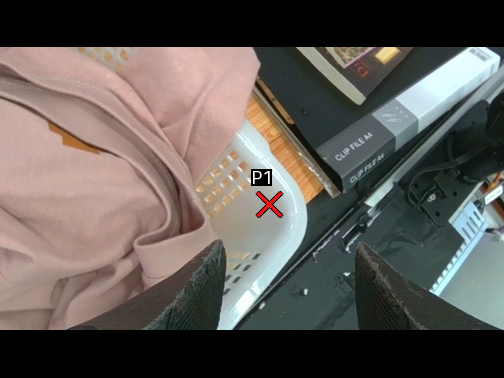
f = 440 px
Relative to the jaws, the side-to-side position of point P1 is 1.6 cm to the left.
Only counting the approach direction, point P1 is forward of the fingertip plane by 11.3 cm.
